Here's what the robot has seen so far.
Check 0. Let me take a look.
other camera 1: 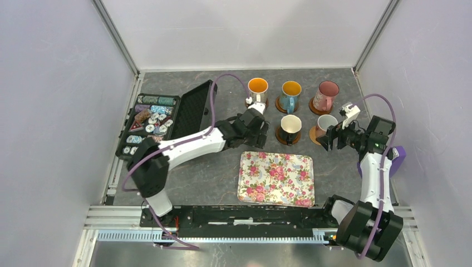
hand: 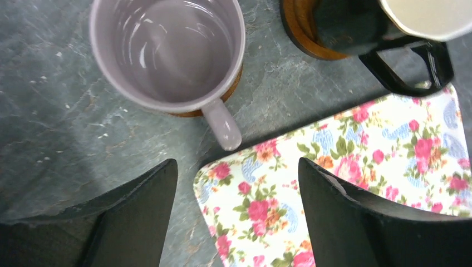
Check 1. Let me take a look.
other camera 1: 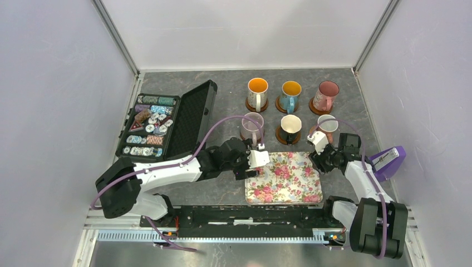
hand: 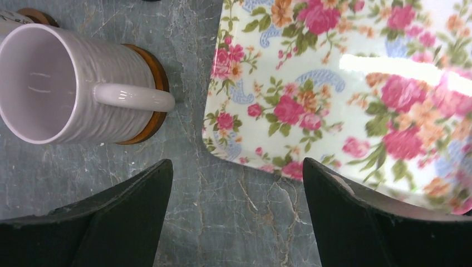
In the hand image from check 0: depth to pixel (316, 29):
213 mm
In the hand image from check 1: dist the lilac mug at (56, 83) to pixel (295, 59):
222 mm
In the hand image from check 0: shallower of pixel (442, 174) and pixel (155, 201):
Pixel (155, 201)
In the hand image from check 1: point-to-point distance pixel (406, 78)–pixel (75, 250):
218 mm
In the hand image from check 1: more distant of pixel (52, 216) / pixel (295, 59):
Pixel (295, 59)
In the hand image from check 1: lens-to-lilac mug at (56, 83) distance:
224 mm
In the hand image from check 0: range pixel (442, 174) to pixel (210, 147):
274 mm
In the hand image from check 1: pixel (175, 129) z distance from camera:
254 mm
